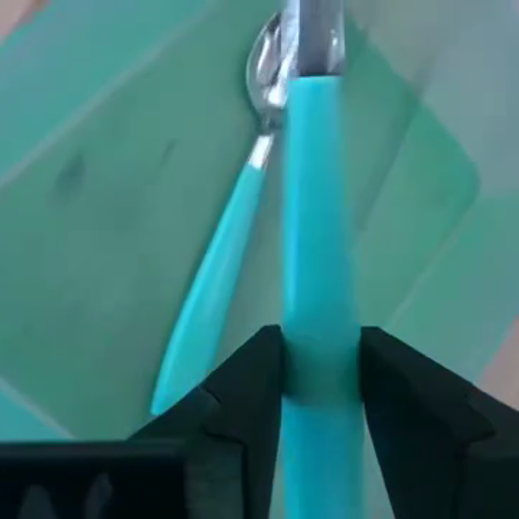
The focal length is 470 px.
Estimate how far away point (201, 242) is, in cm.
20.6
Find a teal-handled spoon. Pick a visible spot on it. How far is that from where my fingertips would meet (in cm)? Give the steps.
Where the fingertips would meet: pixel (322, 346), depth ≈ 11.0 cm
Teal-handled spoon: pixel (312, 203), depth ≈ 10.7 cm
Forward = object depth - fingertip depth = 10.7 - 11.0 = -0.3 cm
Right of the fingertips ≈ -0.3 cm
Down from the fingertips ≈ -3.3 cm
Total distance = sqrt(forward^2 + right^2 + down^2) = sqrt((-0.3)^2 + (-0.3)^2 + (-3.3)^2) = 3.3 cm
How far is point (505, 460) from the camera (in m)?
0.050
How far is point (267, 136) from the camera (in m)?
0.218
